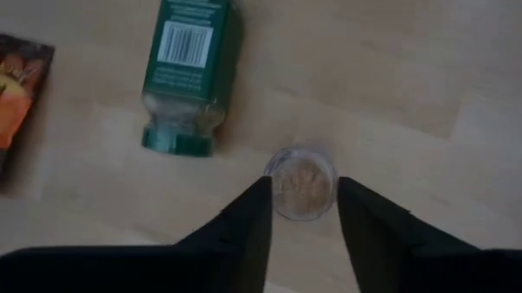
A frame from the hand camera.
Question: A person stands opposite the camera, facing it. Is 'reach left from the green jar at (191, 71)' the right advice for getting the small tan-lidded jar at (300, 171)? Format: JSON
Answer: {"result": "yes"}

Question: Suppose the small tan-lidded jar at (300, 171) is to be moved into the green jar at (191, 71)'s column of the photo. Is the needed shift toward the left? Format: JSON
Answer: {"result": "yes"}

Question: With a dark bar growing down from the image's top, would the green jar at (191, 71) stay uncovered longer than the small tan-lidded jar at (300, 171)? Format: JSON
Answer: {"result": "no"}

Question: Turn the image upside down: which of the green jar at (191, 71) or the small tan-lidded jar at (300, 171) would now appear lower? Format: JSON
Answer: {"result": "the green jar"}

